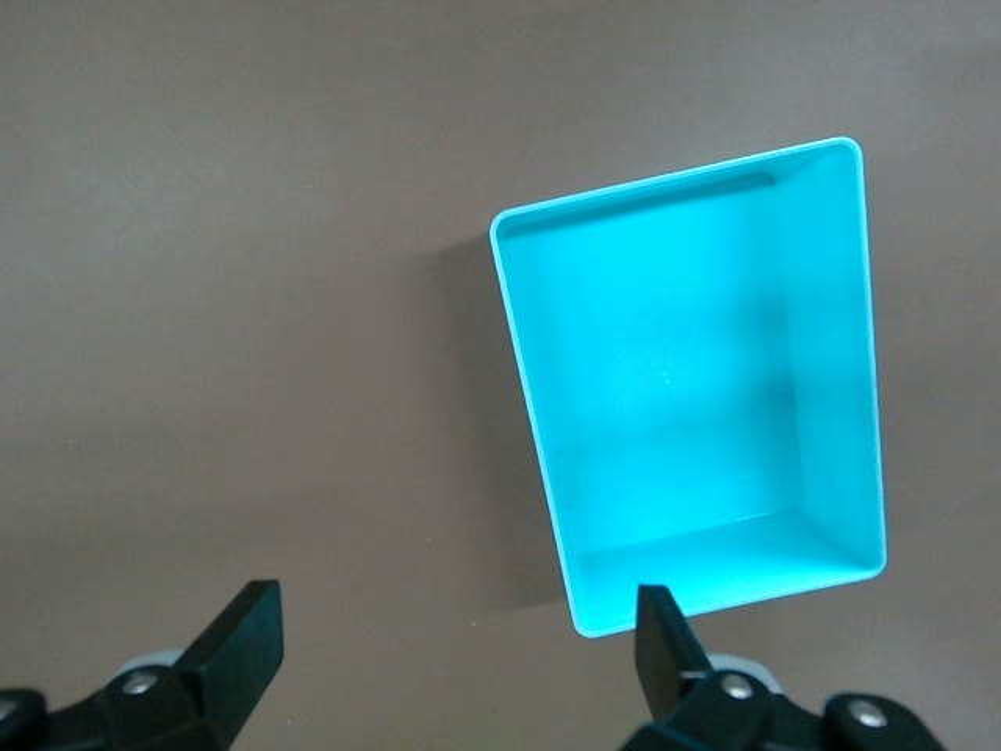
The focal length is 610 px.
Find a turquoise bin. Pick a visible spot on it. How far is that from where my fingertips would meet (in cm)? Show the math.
Where the fingertips would meet: at (464, 598), depth ≈ 16.4 cm
Turquoise bin: at (690, 309), depth ≈ 49.9 cm
Ahead = object depth − fingertip depth = 49.9 − 16.4 = 33.5 cm
Right of the fingertips ≈ 16.4 cm
Down from the fingertips ≈ -11.7 cm
Total distance = √(ahead² + right² + down²) = √(33.5² + 16.4² + (-11.7)²) = 39.1 cm
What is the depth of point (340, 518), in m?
0.53
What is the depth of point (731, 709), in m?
0.10
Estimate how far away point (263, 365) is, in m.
0.50
